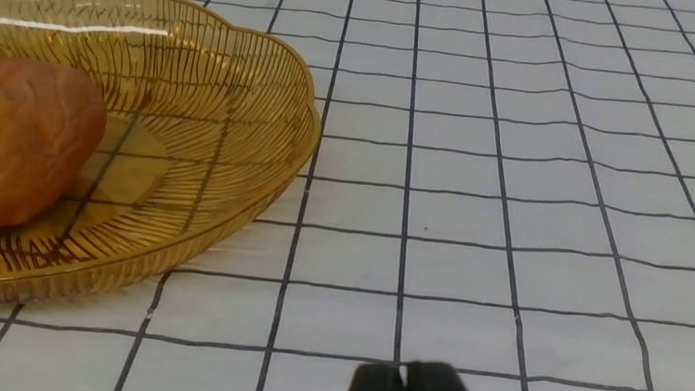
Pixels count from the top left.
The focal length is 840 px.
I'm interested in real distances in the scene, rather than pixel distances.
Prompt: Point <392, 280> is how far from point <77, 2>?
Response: 24.3 centimeters.

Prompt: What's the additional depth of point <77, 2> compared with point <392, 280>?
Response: 11.1 centimeters.

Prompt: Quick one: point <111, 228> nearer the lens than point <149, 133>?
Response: Yes.

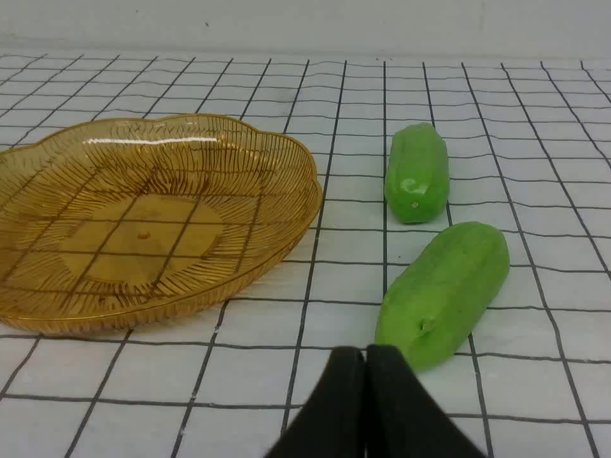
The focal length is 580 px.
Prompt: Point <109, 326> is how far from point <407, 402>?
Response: 24.8 centimeters.

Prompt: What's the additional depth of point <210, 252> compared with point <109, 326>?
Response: 8.9 centimeters.

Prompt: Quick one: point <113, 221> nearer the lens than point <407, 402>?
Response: No.

